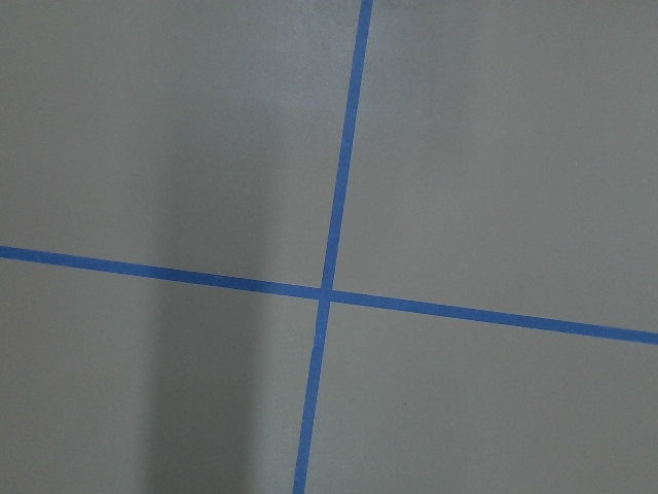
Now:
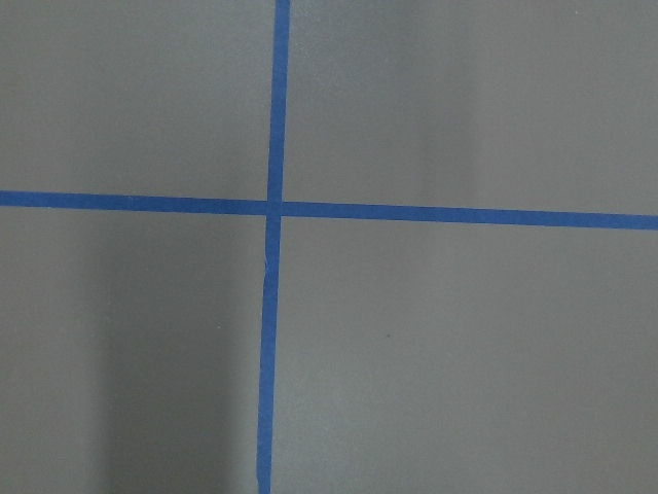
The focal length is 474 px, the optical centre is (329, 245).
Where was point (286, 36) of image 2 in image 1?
[348, 162]
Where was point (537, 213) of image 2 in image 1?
[532, 318]
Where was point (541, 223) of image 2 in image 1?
[535, 327]
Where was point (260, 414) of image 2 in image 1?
[298, 456]
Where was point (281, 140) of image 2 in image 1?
[336, 242]
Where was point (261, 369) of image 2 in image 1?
[302, 421]
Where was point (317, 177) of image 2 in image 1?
[361, 273]
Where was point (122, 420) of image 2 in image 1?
[189, 450]
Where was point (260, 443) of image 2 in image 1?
[295, 479]
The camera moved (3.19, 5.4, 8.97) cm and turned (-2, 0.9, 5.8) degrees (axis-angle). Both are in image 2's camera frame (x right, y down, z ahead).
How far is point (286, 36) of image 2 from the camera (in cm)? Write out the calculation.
Same point in image 1: (348, 162)
Lens distortion: small
Without the rotation = (348, 162) rotated by (2, -0.9, -5.8) degrees = (331, 144)
Shift in y = 144 − 36 = 108 px
Pixels from centre = 144 − 245 = -101 px
Depth = (focal length × move down − pixels from centre × move ahead) / shift = (474 × 5.4 − (-101) × 8.97) / 108 = (2559.6 − (-905.97)) / 108 = 3465.57 / 108 = 32.1 cm
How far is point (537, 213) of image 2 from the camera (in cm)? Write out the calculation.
Same point in image 1: (532, 318)
Lens distortion: small
Without the rotation = (532, 318) rotated by (2, -0.9, -5.8) degrees = (528, 280)
Shift in y = 280 − 213 = 67 px
Pixels from centre = 280 − 245 = 35 px
Depth = (focal length × move down − pixels from centre × move ahead) / shift = (474 × 5.4 − 35 × 8.97) / 67 = (2559.6 − 313.95) / 67 = 2245.65 / 67 = 33.5 cm
